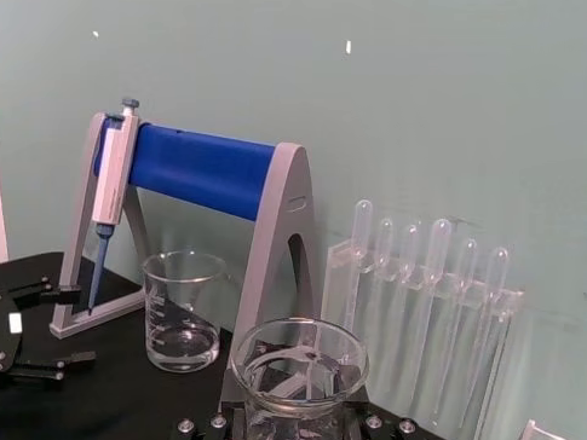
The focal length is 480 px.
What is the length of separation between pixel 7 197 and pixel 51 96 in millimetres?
317

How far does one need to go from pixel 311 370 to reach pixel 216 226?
0.465 metres

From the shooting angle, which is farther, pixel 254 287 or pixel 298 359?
pixel 254 287

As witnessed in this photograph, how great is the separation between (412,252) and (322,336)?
0.815 ft

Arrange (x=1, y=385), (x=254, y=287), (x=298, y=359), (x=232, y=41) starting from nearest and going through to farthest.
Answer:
(x=298, y=359), (x=1, y=385), (x=254, y=287), (x=232, y=41)

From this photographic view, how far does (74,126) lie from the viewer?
0.771 m

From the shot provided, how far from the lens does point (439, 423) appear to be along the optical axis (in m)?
0.470

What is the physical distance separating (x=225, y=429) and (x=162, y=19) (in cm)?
57.8

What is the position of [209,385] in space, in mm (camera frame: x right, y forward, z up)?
(-92, 514, -182)

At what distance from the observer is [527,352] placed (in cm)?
40.9

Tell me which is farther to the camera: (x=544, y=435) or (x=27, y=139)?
(x=27, y=139)

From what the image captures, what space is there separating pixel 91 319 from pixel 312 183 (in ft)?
1.123

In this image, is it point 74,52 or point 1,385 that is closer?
point 1,385

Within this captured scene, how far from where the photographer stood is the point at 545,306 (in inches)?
15.50

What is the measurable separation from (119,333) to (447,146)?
449 millimetres

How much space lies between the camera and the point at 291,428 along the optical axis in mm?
139

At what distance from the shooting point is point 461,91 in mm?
402

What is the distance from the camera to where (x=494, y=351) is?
42.5 cm

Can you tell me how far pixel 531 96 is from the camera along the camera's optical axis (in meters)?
0.372

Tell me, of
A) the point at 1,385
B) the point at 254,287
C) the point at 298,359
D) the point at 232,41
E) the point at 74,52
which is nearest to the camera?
the point at 298,359

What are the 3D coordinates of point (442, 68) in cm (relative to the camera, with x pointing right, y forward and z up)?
(12.4, 40.7, 12.7)

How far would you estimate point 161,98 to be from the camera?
2.060 ft

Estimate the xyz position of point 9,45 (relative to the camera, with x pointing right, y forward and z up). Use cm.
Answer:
(-51.7, 84.5, 31.8)
